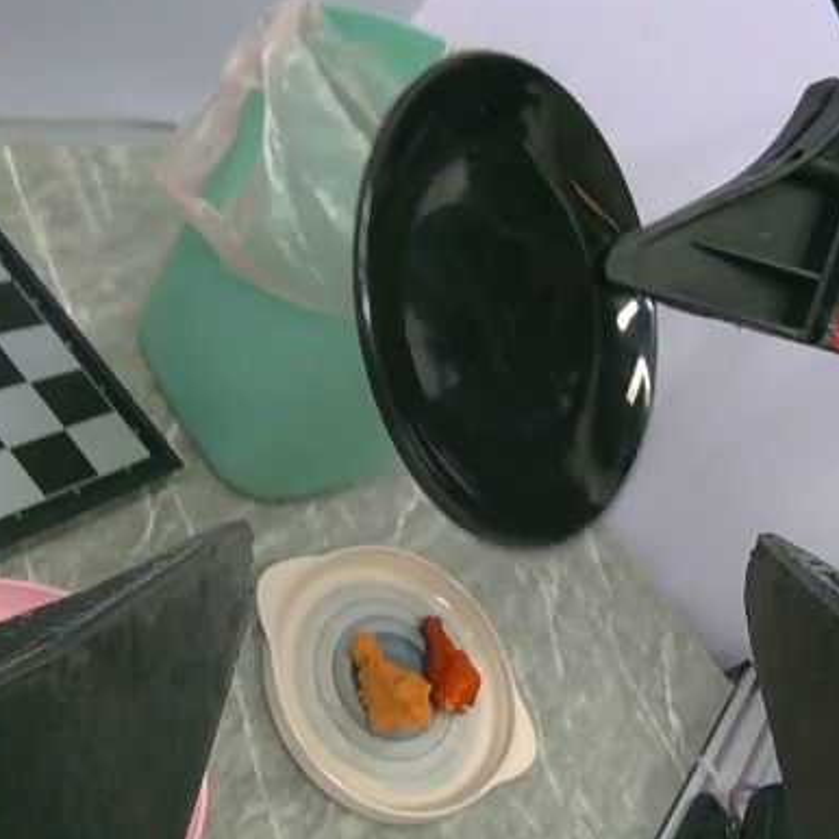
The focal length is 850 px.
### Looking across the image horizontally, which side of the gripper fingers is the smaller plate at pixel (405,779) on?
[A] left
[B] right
[A]

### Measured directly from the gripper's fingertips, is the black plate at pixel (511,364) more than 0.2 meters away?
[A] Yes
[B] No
[B]

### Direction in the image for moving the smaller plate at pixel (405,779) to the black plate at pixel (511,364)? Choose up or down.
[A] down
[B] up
[B]

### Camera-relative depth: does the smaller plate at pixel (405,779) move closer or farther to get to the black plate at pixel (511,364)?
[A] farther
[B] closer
[B]

